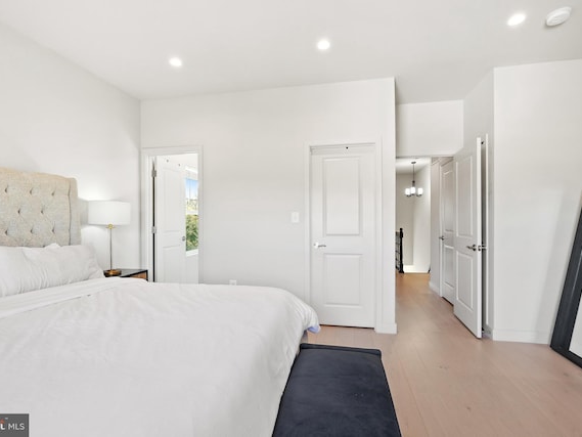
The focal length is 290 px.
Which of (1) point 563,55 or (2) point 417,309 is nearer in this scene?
(1) point 563,55

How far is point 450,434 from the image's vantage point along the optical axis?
1663 mm

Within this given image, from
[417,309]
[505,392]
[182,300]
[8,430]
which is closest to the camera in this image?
[8,430]

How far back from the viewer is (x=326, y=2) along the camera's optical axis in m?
2.04

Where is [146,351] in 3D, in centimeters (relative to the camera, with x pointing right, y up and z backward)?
(-48, -44, -96)

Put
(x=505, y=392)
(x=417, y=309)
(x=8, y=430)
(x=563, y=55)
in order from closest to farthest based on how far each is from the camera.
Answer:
(x=8, y=430) → (x=505, y=392) → (x=563, y=55) → (x=417, y=309)

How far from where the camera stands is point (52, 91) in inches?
101

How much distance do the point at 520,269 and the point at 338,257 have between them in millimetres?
1776

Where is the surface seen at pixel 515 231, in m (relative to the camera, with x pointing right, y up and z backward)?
(2.22, -0.13, -2.94)

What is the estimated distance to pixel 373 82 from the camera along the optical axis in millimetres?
3165

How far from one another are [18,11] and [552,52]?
441cm

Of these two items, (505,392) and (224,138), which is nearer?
(505,392)

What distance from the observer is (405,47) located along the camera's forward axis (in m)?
2.59

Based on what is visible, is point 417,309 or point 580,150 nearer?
point 580,150

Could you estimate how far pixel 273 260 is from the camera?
337 centimetres

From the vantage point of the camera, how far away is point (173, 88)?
132 inches

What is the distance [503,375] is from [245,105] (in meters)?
3.53

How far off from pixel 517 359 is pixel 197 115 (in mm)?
4066

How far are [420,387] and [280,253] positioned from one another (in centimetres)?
182

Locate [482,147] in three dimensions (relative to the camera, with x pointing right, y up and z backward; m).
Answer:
(2.06, 0.76, -3.19)

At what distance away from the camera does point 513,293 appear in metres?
2.94

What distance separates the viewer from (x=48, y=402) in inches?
26.7

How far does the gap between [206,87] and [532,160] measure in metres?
3.49
